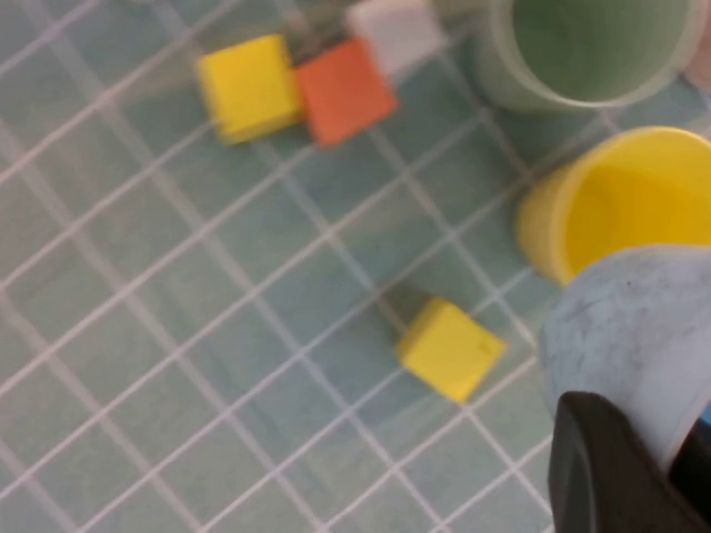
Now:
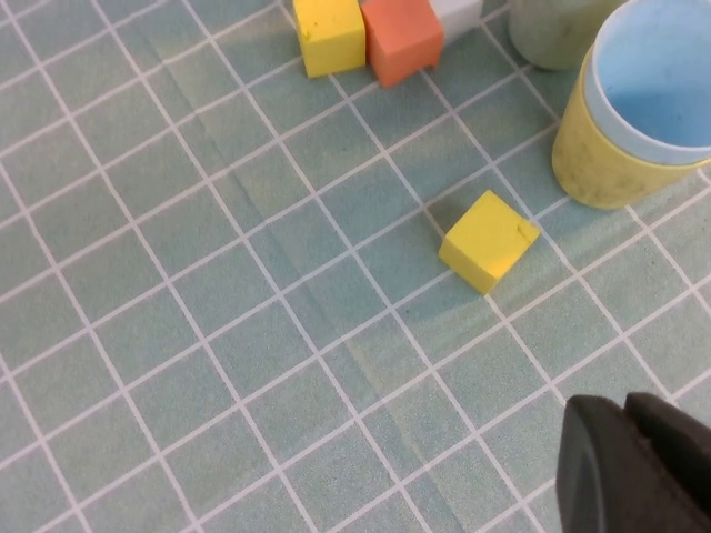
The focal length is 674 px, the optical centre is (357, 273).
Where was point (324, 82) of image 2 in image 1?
[251, 147]
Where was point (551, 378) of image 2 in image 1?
[518, 463]
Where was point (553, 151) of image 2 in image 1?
[518, 222]
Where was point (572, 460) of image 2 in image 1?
on the gripper
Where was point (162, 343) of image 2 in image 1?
[111, 479]
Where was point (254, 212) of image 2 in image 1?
[188, 321]
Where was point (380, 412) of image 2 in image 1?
[346, 519]
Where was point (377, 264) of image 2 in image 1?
[332, 365]
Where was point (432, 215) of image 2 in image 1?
[387, 303]
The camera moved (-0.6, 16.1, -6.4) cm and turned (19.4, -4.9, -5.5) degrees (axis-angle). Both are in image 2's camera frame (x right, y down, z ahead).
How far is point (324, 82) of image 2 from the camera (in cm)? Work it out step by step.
Match in image 1: (251, 147)
Lens distortion: small
With the camera's turn undone = (251, 147) rotated by (-19.4, 4.9, 5.5) degrees = (312, 371)
Shift in y = 371 - 82 = 289 px
Pixels from centre = 371 - 273 = 98 px
Depth = (focal length * move down - pixels from centre * move ahead) / shift = (674 * 16.1 - 98 * (-6.4)) / 289 = (10851.4 - (-627.2)) / 289 = 11478.6 / 289 = 39.7 cm
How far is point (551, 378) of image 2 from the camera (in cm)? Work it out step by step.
Match in image 1: (518, 463)
Lens distortion: small
With the camera's turn undone = (518, 463) rotated by (-19.4, 4.9, 5.5) degrees = (581, 779)
Shift in y = 779 - 378 = 401 px
Pixels from centre = 779 - 273 = 506 px
Depth = (focal length * move down - pixels from centre * move ahead) / shift = (674 * 16.1 - 506 * (-6.4)) / 401 = (10851.4 - (-3238.4)) / 401 = 14089.8 / 401 = 35.1 cm
